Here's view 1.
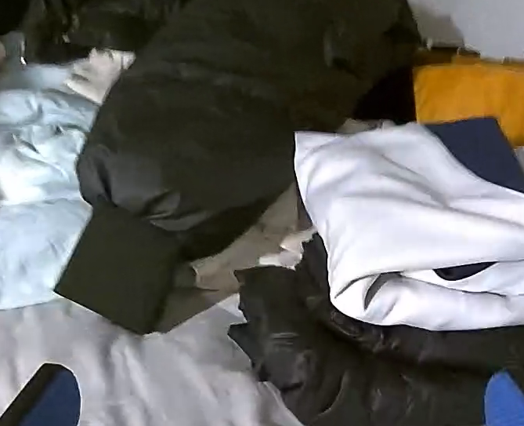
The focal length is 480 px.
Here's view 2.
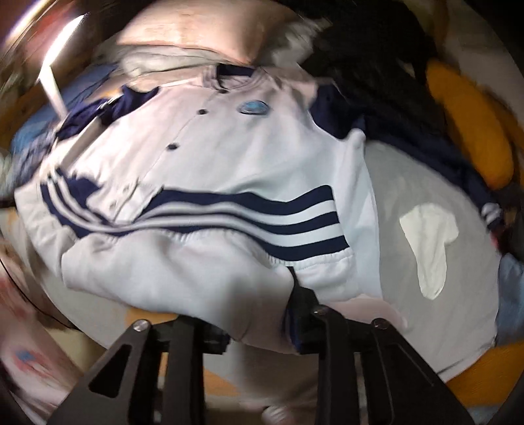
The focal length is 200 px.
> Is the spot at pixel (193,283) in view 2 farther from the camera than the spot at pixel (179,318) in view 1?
no
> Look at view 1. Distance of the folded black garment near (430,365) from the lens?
roughly 10.7 inches
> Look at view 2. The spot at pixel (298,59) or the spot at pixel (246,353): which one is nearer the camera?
the spot at pixel (246,353)
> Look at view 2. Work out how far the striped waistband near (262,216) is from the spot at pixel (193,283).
roughly 4.5 inches
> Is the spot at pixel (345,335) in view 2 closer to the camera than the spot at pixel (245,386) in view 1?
yes
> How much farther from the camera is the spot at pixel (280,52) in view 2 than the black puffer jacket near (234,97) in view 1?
3.7 inches
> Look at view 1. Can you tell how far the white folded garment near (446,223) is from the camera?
roughly 10.9 inches
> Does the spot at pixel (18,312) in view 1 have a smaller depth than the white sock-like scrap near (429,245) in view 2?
no
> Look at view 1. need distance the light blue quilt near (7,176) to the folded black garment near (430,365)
roughly 16.6 inches
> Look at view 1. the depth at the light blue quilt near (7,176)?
roughly 17.4 inches
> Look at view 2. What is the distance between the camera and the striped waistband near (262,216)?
roughly 7.5 inches
